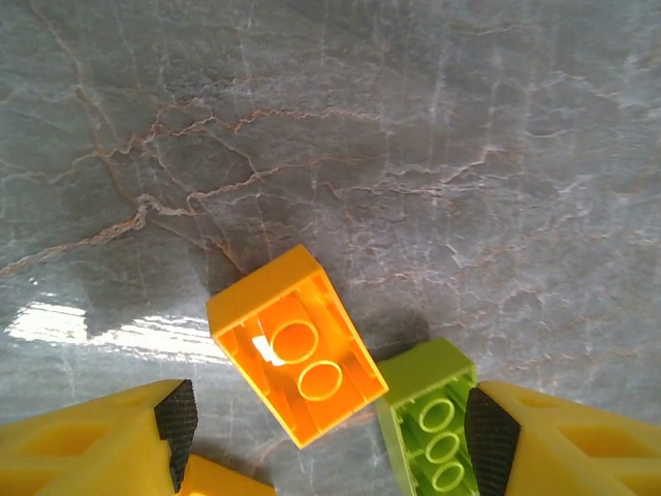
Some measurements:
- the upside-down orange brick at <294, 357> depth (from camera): 11 cm.
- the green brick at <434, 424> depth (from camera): 14 cm.
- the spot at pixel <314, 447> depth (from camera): 15 cm.
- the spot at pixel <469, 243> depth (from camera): 14 cm.
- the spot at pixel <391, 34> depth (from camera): 11 cm.
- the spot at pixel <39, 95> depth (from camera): 9 cm.
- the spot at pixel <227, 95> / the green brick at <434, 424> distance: 12 cm.
